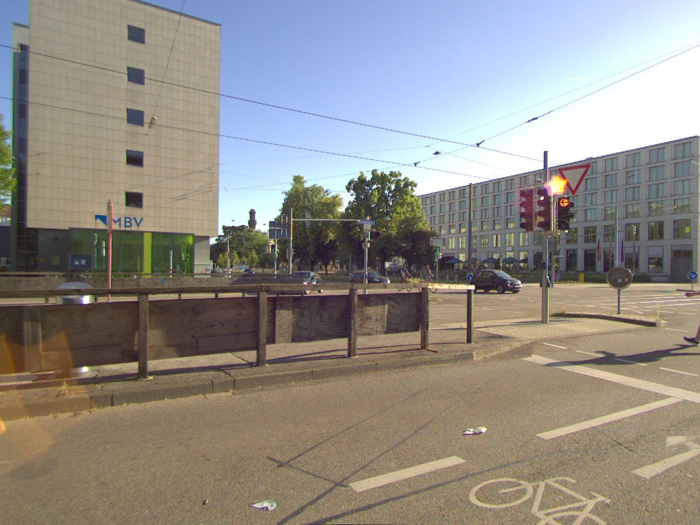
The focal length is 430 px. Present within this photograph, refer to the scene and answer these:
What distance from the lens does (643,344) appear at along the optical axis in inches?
324

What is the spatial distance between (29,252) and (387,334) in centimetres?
5184

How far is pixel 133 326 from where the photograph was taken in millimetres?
5002

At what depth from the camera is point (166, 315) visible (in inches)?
205

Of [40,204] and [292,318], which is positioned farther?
[40,204]

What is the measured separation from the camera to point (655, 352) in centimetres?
749

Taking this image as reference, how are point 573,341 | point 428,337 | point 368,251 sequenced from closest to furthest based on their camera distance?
point 428,337 < point 573,341 < point 368,251

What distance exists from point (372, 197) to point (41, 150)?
40184 millimetres

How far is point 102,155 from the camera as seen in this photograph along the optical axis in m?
34.6

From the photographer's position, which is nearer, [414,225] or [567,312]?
[567,312]

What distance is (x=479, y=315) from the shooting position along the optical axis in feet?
42.2

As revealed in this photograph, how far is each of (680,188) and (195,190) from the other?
75890 mm

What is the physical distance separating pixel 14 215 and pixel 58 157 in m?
14.9

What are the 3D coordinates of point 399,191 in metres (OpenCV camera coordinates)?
(7.76, -10.67, 67.95)

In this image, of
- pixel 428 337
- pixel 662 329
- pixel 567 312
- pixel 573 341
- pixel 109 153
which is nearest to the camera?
pixel 428 337

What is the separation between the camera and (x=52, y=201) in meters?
32.9

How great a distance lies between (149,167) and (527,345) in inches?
1418

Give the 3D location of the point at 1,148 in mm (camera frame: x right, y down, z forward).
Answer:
(-22265, -6973, 27509)

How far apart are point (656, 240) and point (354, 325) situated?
8598cm

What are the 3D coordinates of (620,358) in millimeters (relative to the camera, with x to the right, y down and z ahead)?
(4478, 1525, 7125)

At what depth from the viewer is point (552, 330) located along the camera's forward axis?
9.54m

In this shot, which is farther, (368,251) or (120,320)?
(368,251)

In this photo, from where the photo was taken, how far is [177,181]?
123ft
